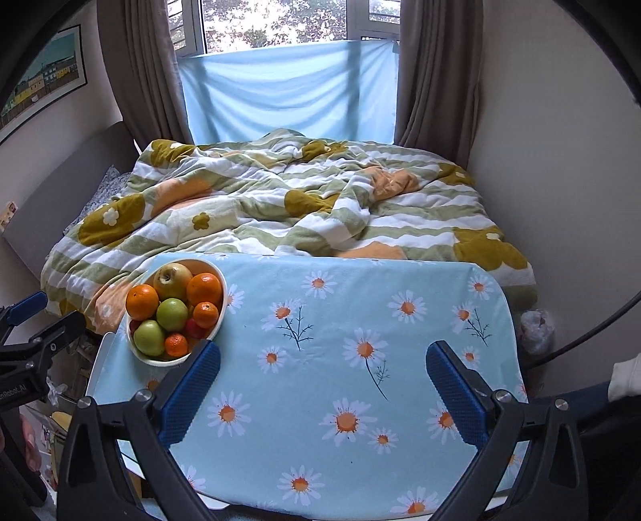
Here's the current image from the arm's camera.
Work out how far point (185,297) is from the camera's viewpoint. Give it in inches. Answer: Approximately 13.7 inches.
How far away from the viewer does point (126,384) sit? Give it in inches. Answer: Depth: 10.8 inches.
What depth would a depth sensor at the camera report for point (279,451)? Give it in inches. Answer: 9.4 inches, roughly.
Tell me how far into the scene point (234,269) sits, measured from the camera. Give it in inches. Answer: It's roughly 16.5 inches from the lens.
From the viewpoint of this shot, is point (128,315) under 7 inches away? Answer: No.
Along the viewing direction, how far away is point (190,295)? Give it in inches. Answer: Maybe 12.9 inches.
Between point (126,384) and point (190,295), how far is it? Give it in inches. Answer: Straight line: 7.9 inches.
